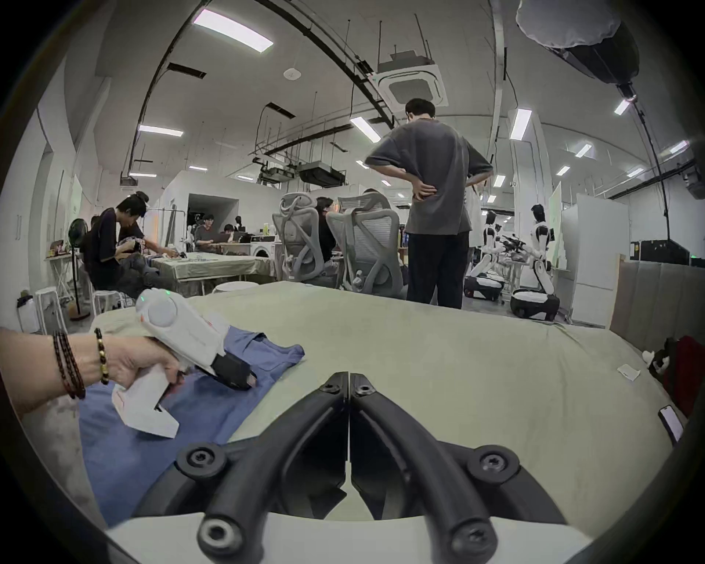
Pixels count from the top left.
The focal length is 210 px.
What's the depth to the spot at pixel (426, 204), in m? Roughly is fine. Roughly 0.92 meters.
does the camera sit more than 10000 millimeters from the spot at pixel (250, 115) no
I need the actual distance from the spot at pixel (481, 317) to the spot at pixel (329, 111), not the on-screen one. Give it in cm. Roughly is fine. About 665 centimeters, straight-line.
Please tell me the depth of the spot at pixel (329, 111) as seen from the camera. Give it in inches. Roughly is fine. Roughly 188 inches from the viewpoint.
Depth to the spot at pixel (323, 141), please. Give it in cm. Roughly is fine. The camera is 641 centimeters from the spot at pixel (323, 141).
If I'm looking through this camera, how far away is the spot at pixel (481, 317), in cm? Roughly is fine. Around 77 centimeters.
